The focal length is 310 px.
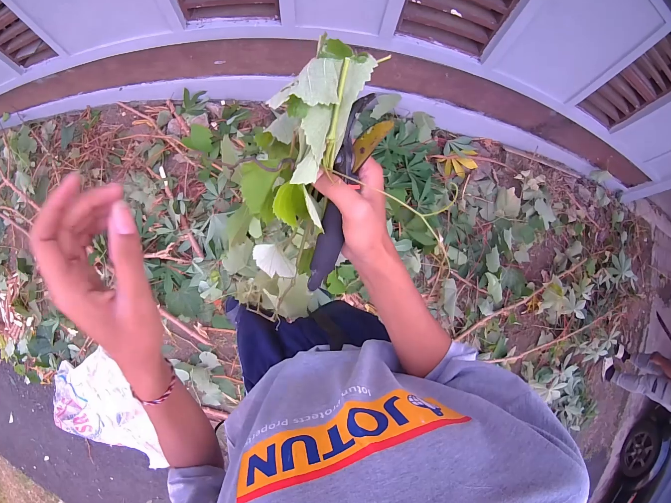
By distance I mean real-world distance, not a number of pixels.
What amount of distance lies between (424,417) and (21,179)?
229.4cm

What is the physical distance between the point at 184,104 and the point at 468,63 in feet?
4.405

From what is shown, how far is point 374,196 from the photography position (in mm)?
277

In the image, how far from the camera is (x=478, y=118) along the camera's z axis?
1351mm

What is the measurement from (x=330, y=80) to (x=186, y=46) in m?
1.204

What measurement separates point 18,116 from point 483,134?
9.645ft

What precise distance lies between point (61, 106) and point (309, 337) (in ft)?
6.446

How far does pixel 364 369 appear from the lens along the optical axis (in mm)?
327

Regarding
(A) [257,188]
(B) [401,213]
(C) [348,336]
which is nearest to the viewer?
(A) [257,188]

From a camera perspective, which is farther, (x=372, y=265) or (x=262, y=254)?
(x=262, y=254)

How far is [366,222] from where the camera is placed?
266mm

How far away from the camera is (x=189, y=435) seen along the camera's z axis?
0.247 meters

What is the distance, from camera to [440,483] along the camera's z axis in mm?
165

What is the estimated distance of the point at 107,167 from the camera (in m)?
1.290

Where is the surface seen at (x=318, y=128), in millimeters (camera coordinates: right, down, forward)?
(-11, -96, 227)

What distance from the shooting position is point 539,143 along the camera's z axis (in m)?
1.365

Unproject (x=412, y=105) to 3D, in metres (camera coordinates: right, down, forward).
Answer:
(0.398, -0.697, 1.339)

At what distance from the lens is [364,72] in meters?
0.214

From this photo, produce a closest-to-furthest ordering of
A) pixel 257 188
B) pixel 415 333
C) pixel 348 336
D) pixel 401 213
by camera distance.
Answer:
pixel 257 188, pixel 415 333, pixel 348 336, pixel 401 213

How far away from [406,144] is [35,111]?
2.311 metres

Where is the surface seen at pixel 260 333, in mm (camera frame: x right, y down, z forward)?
(-156, 173, 616)
